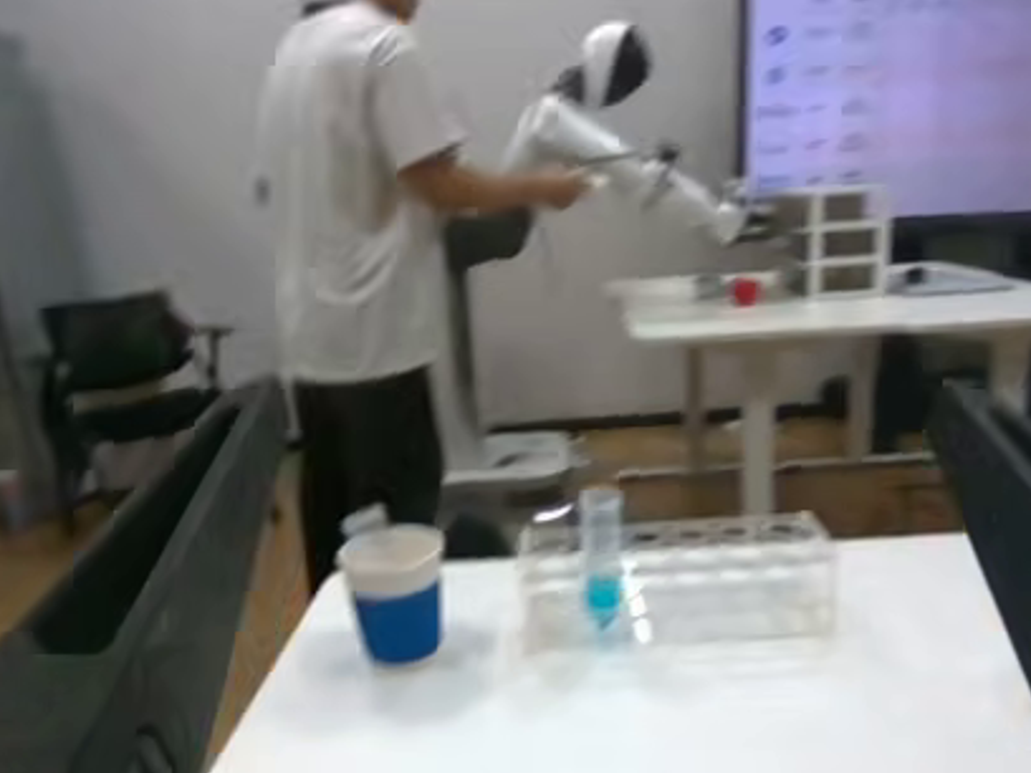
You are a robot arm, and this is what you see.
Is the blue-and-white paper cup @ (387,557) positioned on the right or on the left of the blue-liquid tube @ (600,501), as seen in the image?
Left.
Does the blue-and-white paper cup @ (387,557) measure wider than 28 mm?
Yes.
